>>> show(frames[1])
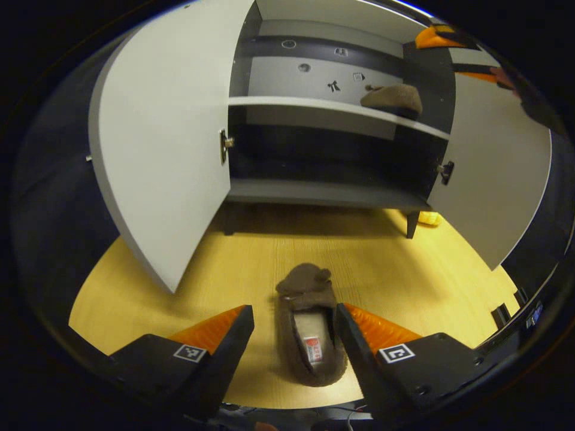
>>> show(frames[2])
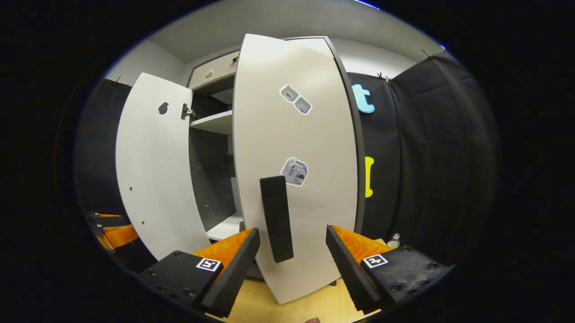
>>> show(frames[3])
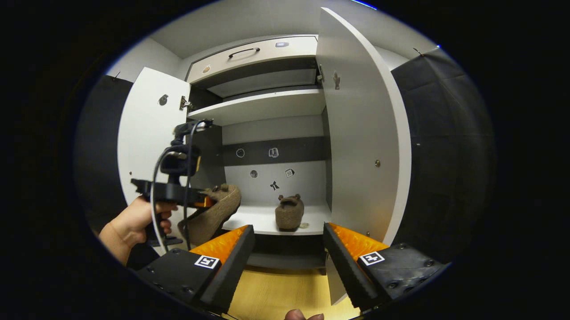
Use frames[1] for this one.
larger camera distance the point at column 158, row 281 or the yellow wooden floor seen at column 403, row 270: yellow wooden floor seen at column 403, row 270
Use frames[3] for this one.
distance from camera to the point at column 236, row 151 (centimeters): 68
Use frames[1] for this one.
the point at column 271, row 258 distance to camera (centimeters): 37
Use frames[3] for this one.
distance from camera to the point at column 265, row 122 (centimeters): 65
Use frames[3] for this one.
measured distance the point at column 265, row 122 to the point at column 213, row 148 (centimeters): 28
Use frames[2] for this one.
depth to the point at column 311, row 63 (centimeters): 27
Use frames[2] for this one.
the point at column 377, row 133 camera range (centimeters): 91
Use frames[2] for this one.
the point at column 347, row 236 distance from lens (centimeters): 11
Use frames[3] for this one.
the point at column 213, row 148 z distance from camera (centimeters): 60
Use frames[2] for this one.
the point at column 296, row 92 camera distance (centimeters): 26
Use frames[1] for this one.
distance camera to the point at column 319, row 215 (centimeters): 51
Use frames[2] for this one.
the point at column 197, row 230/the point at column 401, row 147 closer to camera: point at column 197, row 230
